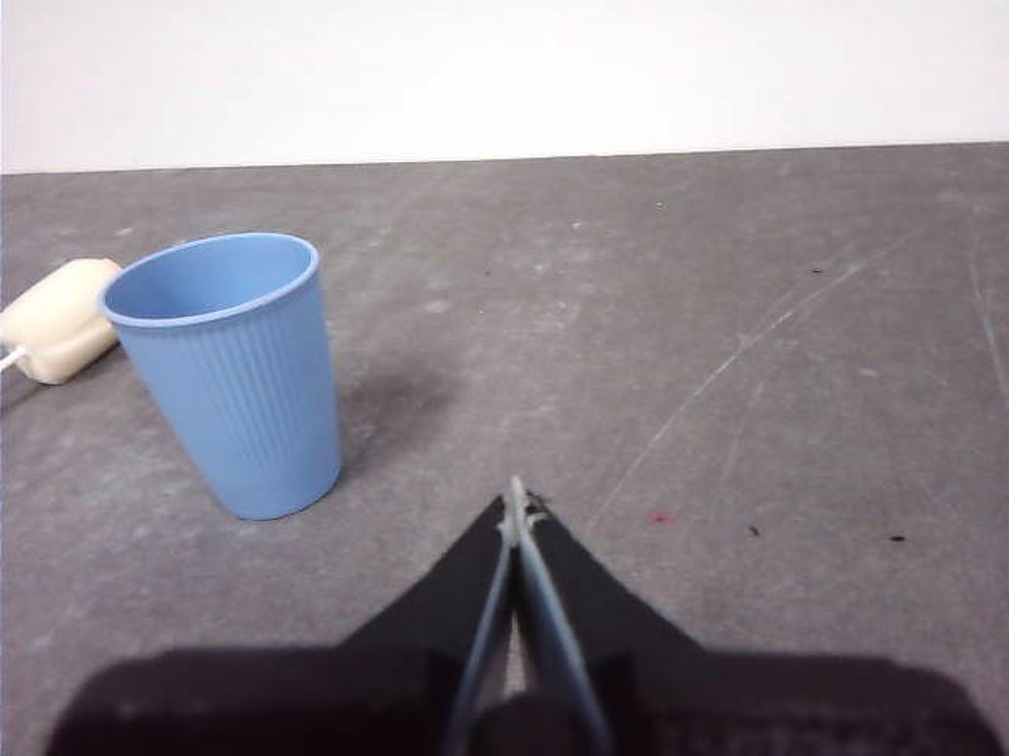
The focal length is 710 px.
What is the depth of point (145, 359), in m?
0.269
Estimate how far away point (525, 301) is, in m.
0.466
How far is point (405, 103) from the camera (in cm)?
72.0
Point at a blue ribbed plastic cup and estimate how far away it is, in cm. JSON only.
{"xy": [229, 370], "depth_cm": 26.9}
